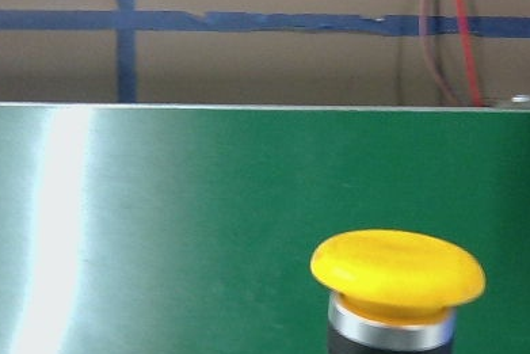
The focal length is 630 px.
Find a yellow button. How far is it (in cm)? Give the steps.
Location: (400, 276)
Edges: (313, 275), (483, 275)
Size in pixels = 483 - 313 = 170 px
Actual size ~ 4.0 cm
Depth = focal length * actual size / size in pixels = 630 * 4.0 / 170 = 14.8 cm
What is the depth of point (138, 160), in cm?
26.3
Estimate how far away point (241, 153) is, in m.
0.26
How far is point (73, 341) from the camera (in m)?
0.28
